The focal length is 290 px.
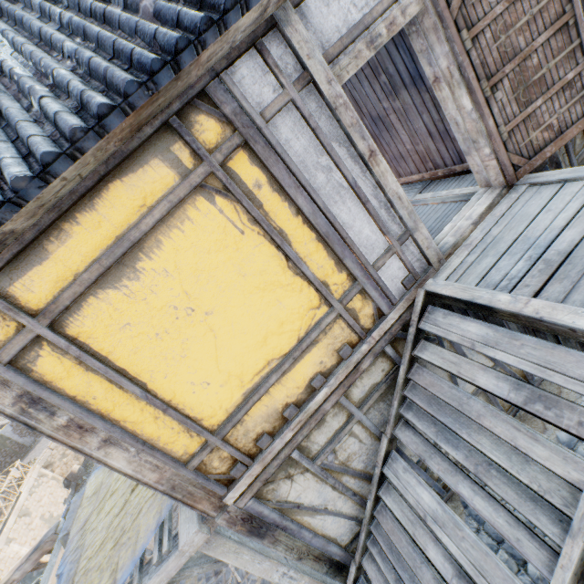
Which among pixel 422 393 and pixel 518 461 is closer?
pixel 518 461

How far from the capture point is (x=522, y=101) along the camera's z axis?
3.08 metres

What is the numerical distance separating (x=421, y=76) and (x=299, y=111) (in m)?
2.61

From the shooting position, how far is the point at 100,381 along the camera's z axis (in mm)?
2389

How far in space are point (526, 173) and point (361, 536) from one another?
4.83 meters

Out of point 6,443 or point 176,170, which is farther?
point 6,443

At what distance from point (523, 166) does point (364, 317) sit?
2.54 metres

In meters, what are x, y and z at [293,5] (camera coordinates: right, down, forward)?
(0.01, -2.25, 2.29)

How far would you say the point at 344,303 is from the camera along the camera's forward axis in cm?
304

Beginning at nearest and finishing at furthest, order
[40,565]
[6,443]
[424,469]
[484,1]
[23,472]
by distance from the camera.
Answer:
1. [484,1]
2. [424,469]
3. [40,565]
4. [23,472]
5. [6,443]

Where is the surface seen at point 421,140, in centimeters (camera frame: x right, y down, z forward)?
(209, -246, 473)

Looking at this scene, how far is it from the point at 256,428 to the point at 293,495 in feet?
3.38

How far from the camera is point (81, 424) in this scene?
2402 millimetres

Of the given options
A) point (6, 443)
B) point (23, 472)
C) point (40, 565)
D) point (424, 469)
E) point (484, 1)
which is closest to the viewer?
point (484, 1)

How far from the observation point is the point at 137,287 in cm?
234

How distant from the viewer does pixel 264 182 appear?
253cm

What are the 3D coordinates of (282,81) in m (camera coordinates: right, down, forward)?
(-0.08, -1.72, 2.39)

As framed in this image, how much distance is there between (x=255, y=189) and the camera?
8.27 ft

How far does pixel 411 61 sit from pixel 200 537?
623 cm

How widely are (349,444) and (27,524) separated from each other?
84.3 ft

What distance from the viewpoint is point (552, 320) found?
210 cm

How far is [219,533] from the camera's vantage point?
3.23m

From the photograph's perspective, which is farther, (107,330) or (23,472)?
(23,472)
